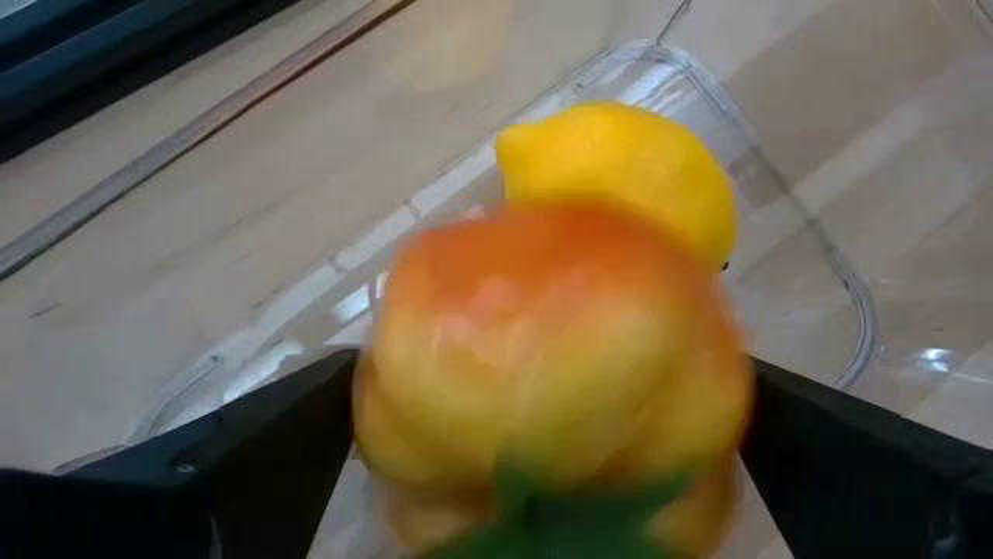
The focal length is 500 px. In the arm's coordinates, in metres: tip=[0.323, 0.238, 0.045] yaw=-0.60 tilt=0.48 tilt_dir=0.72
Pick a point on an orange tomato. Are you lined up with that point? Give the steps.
Orange tomato: pixel (553, 357)
Where the gripper would land: (547, 372)
Offset right in the picture: about -0.006 m
Offset up in the picture: about 0.004 m
Picture right, in the arm's axes = (cos(yaw), sin(yaw)) = (cos(-0.60), sin(-0.60)) = (0.825, -0.565)
Picture up, in the arm's axes = (-sin(yaw), cos(yaw)) = (0.565, 0.825)
Move = offset right * picture right + offset up * picture up = -0.006 * (0.825, -0.565) + 0.004 * (0.565, 0.825) = (-0.003, 0.007) m
New position = tip + move = (0.323, 0.238) + (-0.003, 0.007) = (0.320, 0.245) m
Distance to move = sqrt((-0.003)^2 + 0.007^2) = 0.008 m
Lined up (within 0.02 m)? 0.008 < 0.02, so yes
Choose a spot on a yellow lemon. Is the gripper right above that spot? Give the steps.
Yellow lemon: pixel (622, 163)
Where the gripper would land: (547, 372)
Offset right in the picture: about 0.020 m
Offset up in the picture: about 0.049 m
Picture right, in the arm's axes = (cos(yaw), sin(yaw)) = (cos(-0.60), sin(-0.60)) = (0.825, -0.565)
Picture up, in the arm's axes = (-sin(yaw), cos(yaw)) = (0.565, 0.825)
Move = offset right * picture right + offset up * picture up = 0.020 * (0.825, -0.565) + 0.049 * (0.565, 0.825) = (0.044, 0.029) m
New position = tip + move = (0.323, 0.238) + (0.044, 0.029) = (0.367, 0.267) m
Distance to move = sqrt(0.044^2 + 0.029^2) = 0.053 m
Lined up (within 0.02 m)? 0.053 >= 0.02, so no
